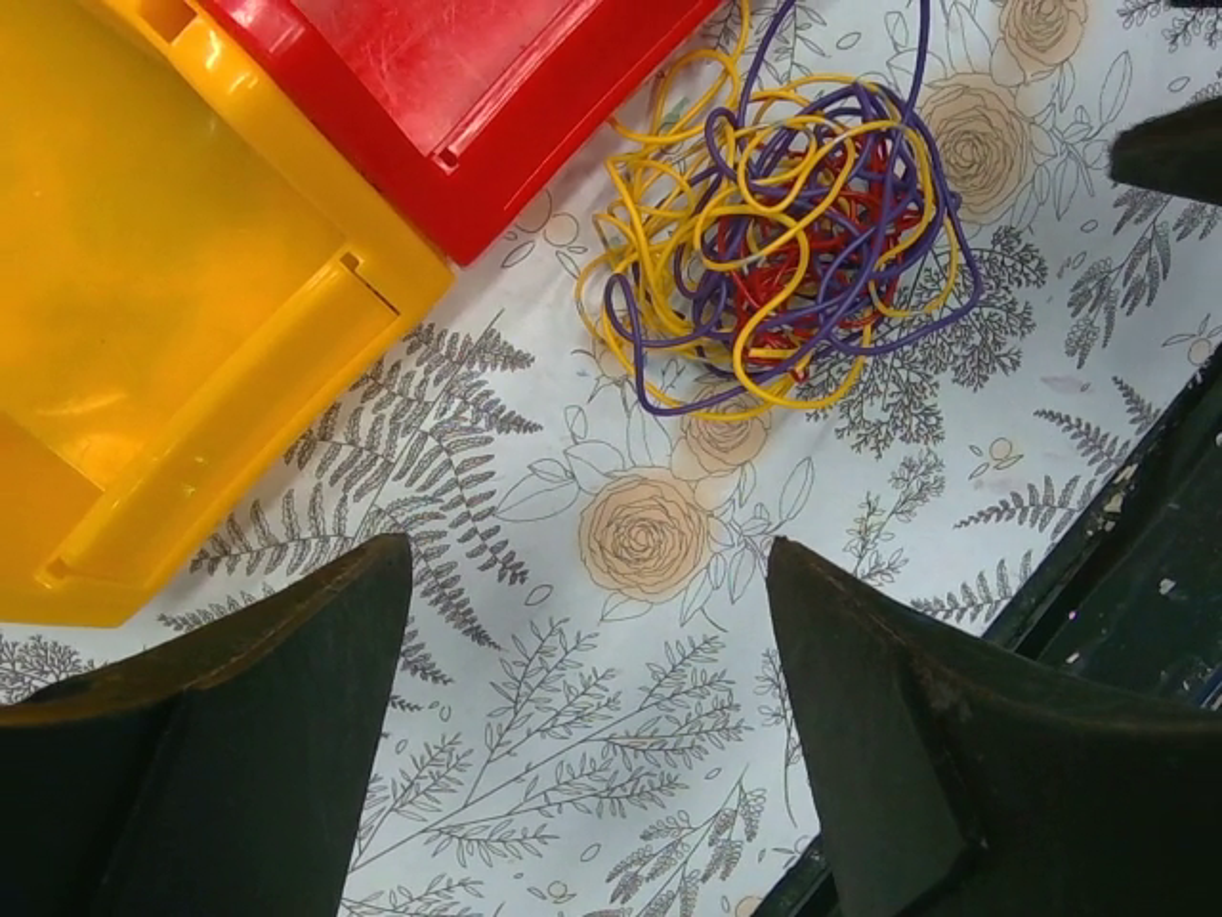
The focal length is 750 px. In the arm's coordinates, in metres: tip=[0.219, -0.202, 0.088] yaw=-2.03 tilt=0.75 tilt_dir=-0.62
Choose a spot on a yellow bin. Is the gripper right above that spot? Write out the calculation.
Yellow bin: pixel (205, 276)
Spot straight below the gripper: (557, 494)
Error right in the image ≈ -0.091 m
Error up in the image ≈ 0.061 m
Image right, in the arm's axes = (cos(yaw), sin(yaw)) = (cos(-2.03), sin(-2.03)) = (-0.443, -0.896)
Image up, in the arm's axes = (-sin(yaw), cos(yaw)) = (0.896, -0.443)
Move = error right × image right + error up × image up = -0.091 × (-0.443, -0.896) + 0.061 × (0.896, -0.443) = (0.095, 0.055) m
Goal = tip + move = (0.219, -0.202) + (0.095, 0.055) = (0.314, -0.147) m
Distance to move = √(0.095² + 0.055²) = 0.110 m
Lined up (within 0.02 m)? 0.110 ≥ 0.02, so no
